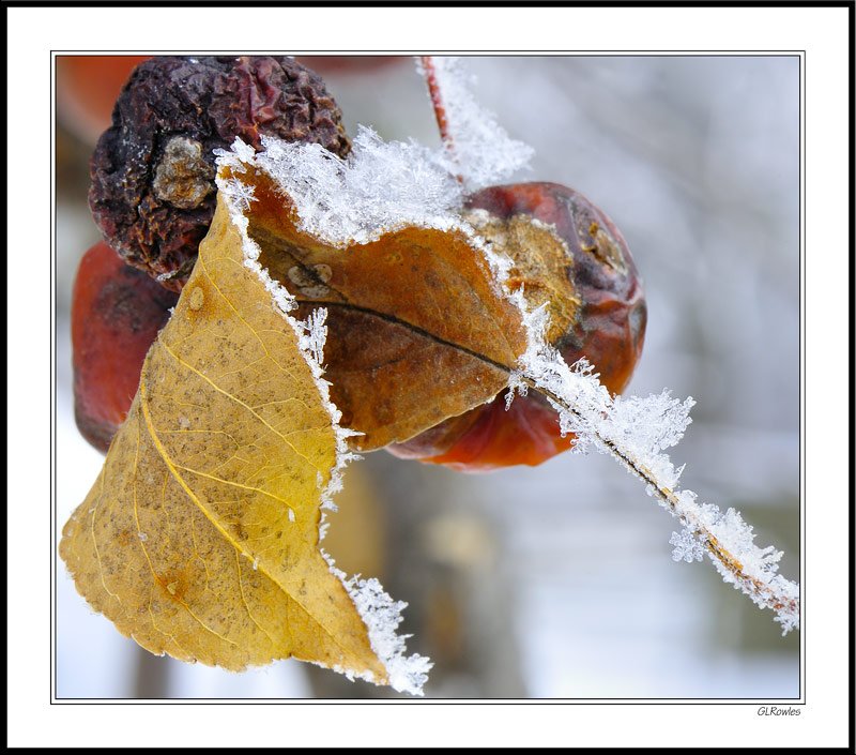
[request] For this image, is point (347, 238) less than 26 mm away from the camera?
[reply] no
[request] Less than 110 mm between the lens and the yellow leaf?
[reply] yes
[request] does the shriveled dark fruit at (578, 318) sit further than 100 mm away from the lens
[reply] no
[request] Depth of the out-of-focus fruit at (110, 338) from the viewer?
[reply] about 75 mm
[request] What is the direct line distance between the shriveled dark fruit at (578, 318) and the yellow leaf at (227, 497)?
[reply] about 25 mm
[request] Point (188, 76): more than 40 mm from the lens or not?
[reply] yes
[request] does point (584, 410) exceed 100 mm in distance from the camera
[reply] no
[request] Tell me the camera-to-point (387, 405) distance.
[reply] about 63 mm
